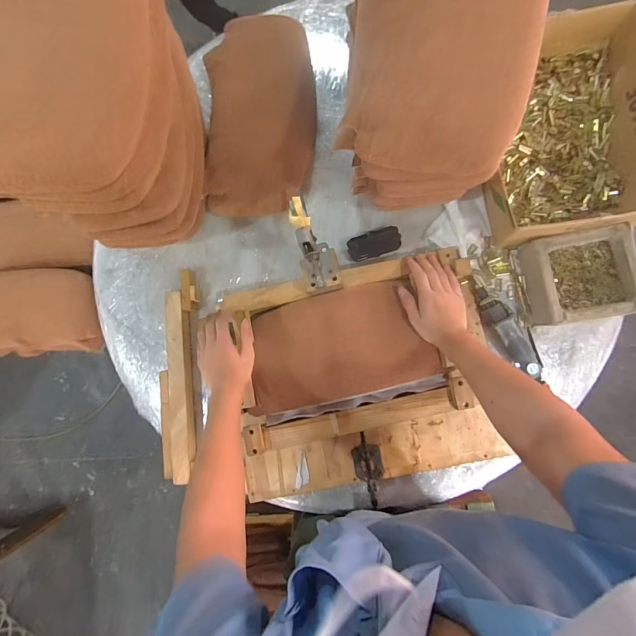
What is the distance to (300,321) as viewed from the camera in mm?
685

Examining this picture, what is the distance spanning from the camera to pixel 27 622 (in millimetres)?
1779

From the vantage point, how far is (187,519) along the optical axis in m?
0.45

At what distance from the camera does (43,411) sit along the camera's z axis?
5.766ft

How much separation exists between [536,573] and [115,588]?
7.065 ft

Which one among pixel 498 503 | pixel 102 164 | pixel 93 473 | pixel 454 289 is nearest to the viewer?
pixel 102 164

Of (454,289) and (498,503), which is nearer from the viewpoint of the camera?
(454,289)

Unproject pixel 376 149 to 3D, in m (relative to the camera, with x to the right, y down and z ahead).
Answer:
(0.074, -0.216, 0.449)

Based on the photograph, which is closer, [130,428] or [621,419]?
[621,419]

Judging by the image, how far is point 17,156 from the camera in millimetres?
410

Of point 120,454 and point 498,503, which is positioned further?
point 120,454

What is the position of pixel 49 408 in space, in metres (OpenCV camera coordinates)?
(-1.334, 0.450, 1.746)

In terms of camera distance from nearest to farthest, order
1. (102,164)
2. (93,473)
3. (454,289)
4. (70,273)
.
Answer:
(102,164), (454,289), (70,273), (93,473)

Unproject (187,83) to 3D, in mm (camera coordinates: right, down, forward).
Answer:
(-256, -461, 690)

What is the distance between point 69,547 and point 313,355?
1887mm

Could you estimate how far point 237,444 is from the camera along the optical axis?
0.56m

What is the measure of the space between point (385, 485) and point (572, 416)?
0.42 meters

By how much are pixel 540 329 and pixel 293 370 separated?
49.8cm

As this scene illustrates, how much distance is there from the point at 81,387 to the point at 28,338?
677 millimetres

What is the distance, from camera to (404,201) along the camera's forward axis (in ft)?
2.15

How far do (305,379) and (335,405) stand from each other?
0.262 ft

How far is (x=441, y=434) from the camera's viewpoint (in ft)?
2.27

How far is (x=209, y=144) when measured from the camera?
777mm
